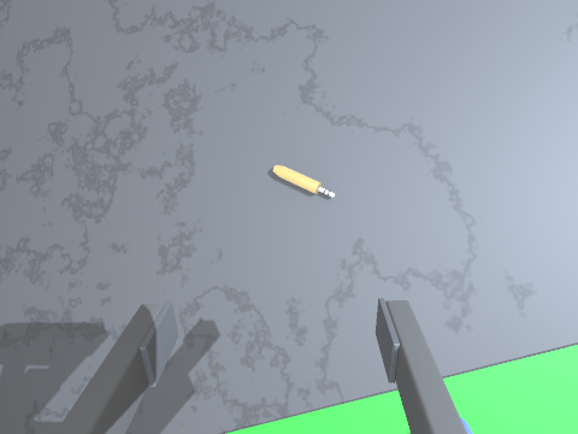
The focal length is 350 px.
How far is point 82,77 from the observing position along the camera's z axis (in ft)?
1.191

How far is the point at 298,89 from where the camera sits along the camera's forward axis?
29.3 cm

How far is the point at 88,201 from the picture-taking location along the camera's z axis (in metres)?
0.340

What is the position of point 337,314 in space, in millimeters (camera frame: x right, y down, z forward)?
(37, 73, 259)

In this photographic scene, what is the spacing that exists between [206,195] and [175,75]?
0.399 feet

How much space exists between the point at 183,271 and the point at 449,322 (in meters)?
0.213

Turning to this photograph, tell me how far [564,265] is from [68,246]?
1.334 ft

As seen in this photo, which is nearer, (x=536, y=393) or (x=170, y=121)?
(x=170, y=121)

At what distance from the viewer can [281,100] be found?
0.296m

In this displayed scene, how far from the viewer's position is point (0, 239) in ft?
1.197

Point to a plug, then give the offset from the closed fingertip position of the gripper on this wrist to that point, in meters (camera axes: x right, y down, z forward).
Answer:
(301,180), offset (0.014, -0.063, 0.151)

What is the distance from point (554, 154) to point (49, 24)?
49.2 centimetres

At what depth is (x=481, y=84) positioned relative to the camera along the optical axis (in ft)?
0.821

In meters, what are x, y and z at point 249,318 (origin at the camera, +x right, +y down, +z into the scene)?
(-0.031, 0.081, 0.278)

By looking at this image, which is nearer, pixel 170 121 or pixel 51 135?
pixel 170 121

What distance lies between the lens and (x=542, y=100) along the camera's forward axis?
0.237 m

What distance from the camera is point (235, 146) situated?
302mm

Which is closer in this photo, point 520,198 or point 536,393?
point 520,198
